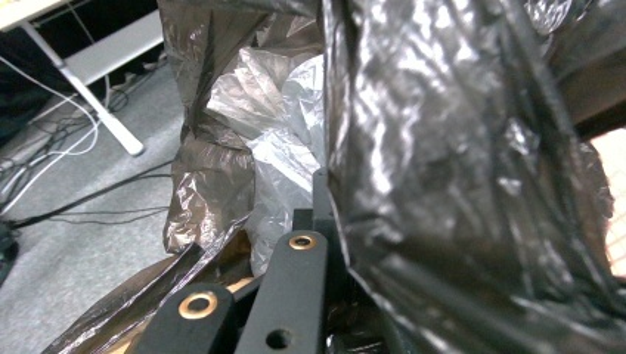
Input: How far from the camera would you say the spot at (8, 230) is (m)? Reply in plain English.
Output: The distance between the camera and the spot at (8, 230) comes out to 1.37 meters.
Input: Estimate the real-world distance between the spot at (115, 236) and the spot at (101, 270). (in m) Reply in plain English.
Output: The distance separating the spot at (115, 236) and the spot at (101, 270) is roughly 0.15 meters.
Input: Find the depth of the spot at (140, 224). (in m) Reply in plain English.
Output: Along the camera's viewing axis, the spot at (140, 224) is 1.40 meters out.
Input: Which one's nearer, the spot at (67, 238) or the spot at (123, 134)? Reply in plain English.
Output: Of the spot at (67, 238) and the spot at (123, 134), nearest the camera position is the spot at (67, 238).
